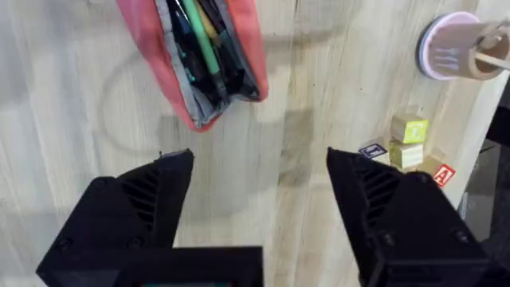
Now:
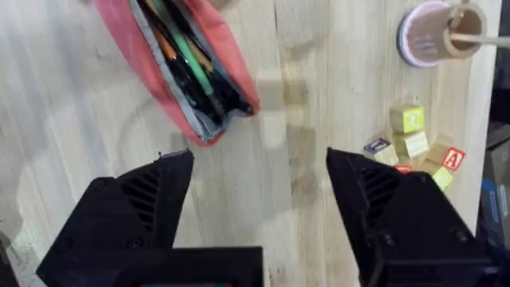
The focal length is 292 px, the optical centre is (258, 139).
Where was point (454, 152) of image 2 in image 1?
[445, 169]
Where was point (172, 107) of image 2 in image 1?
[169, 82]
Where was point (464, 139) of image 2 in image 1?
[457, 157]
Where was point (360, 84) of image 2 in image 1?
[369, 86]
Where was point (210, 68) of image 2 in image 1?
[219, 44]
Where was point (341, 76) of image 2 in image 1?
[352, 74]
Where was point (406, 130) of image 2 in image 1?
[405, 140]
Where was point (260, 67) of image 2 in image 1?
[271, 50]
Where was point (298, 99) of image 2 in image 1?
[303, 90]
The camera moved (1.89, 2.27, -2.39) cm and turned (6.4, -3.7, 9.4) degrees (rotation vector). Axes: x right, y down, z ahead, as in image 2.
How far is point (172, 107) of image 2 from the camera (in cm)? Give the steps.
Match in image 1: (169, 82)
Lens distortion: small
Corrected for the turn = (169, 82) rotated by (-6.4, 3.7, -9.4) degrees = (185, 129)
Shift in y = 129 - 107 = 22 px
Pixels from centre = 129 - 139 = -10 px
Depth = (focal length * move down - pixels from centre * move ahead) / shift = (292 * 2.27 - (-10) * (-2.39)) / 22 = (662.84 - 23.9) / 22 = 638.94 / 22 = 29.0 cm
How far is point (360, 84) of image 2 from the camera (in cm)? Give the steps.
Match in image 1: (369, 86)
Lens distortion: small
Corrected for the turn = (369, 86) rotated by (-6.4, 3.7, -9.4) degrees = (381, 99)
Shift in x = 381 - 360 = 21 px
Pixels from centre = 381 - 258 = 123 px
Depth = (focal length * move right - pixels from centre * move ahead) / shift = (292 * 1.89 - 123 * (-2.39)) / 21 = (551.88 - (-293.97)) / 21 = 845.85 / 21 = 40.3 cm
